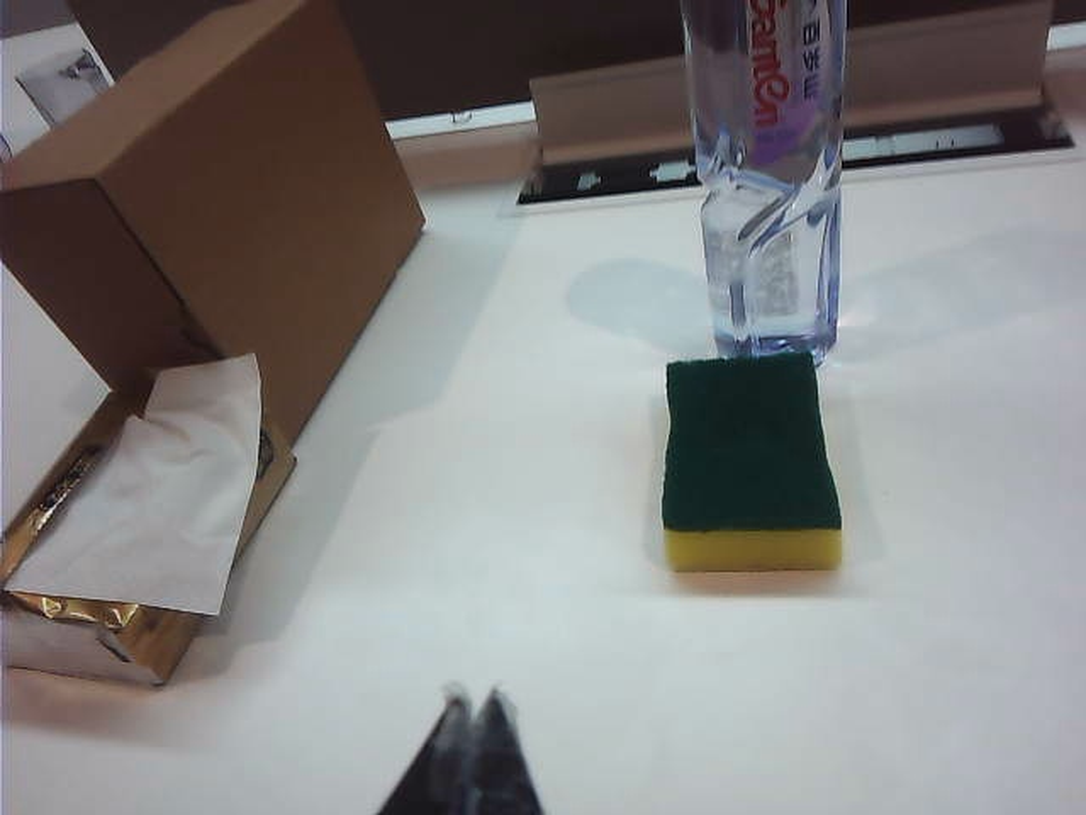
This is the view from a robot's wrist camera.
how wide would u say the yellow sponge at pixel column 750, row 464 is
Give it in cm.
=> Somewhere near 6.7 centimetres.
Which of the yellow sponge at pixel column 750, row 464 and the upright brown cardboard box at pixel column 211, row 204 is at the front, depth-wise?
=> I'd say the yellow sponge.
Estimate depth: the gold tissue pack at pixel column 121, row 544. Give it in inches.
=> Roughly 13.2 inches.
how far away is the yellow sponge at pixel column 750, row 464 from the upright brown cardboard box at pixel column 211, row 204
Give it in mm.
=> My estimate is 289 millimetres.
